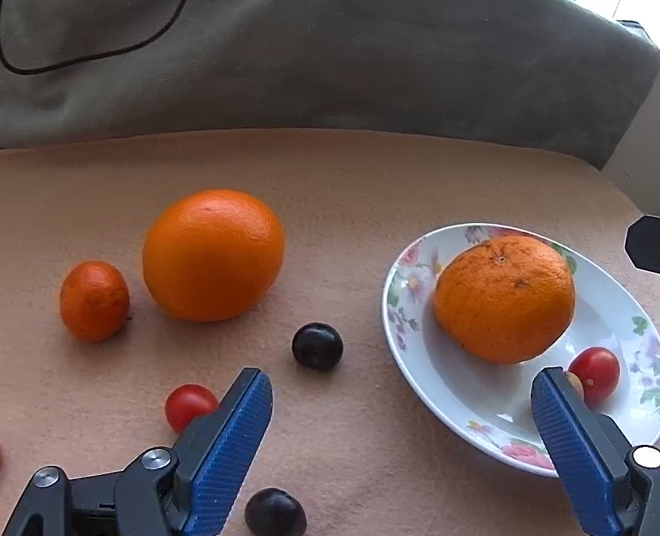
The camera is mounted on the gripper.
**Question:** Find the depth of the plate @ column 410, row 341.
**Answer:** roughly 19.3 cm

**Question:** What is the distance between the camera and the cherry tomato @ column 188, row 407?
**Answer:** roughly 16.1 cm

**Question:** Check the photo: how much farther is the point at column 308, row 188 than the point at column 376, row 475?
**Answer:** roughly 14.5 cm

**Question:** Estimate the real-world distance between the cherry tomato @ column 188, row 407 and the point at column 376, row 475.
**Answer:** roughly 8.5 cm

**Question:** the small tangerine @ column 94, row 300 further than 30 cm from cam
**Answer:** no

